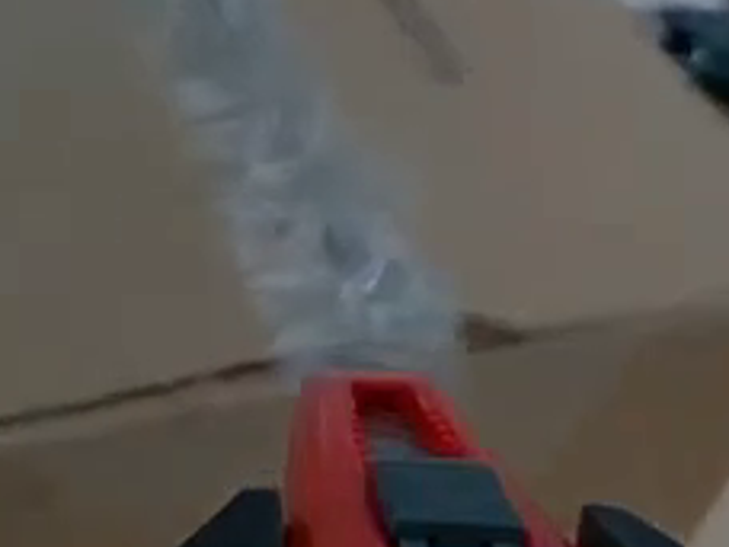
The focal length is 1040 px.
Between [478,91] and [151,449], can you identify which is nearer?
[151,449]

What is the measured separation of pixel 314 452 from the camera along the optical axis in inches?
4.26

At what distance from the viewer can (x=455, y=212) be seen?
1.024 feet

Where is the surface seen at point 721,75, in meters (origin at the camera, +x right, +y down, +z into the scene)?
(0.229, -0.126, 0.684)

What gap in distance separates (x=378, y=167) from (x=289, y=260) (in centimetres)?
5.1

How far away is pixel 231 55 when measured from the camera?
362 mm

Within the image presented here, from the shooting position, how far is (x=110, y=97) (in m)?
0.340

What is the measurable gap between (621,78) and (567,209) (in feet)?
0.260

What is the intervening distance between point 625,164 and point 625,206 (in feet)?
0.068

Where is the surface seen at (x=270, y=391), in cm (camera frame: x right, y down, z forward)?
(-2.4, 3.0, 25.9)

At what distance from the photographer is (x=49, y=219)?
0.296 m

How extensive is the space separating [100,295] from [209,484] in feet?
0.191

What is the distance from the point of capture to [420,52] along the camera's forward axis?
37.4 cm

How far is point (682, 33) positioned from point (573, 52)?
364 mm

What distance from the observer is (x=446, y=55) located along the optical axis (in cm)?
37.4

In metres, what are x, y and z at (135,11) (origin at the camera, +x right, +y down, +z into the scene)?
(-0.082, -0.093, 0.378)

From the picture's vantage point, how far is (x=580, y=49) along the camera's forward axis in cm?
38.5

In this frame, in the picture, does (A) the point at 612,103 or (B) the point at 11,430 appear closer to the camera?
(B) the point at 11,430

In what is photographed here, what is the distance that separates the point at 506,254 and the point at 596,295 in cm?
2.8

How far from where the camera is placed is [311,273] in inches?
11.32
